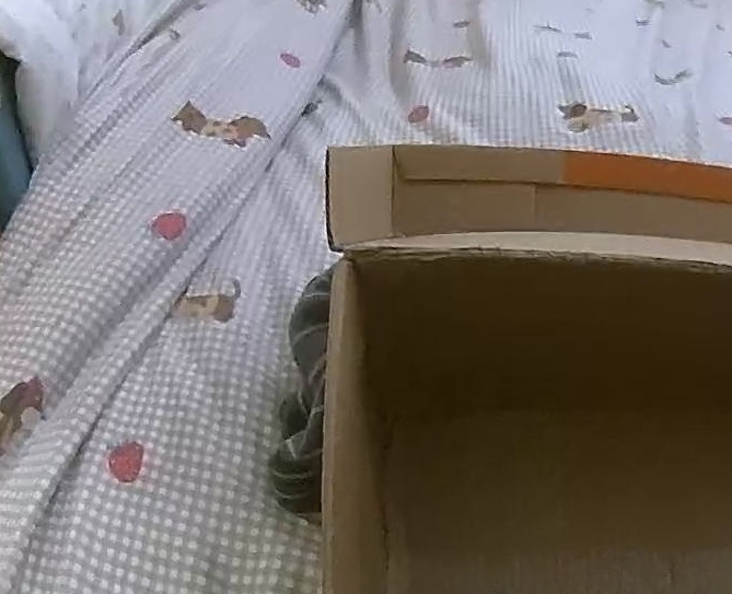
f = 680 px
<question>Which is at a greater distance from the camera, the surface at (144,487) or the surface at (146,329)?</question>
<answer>The surface at (146,329)</answer>
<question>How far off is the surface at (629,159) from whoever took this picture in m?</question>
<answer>0.331 metres</answer>
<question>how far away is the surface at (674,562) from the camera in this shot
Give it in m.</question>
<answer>0.214 metres</answer>
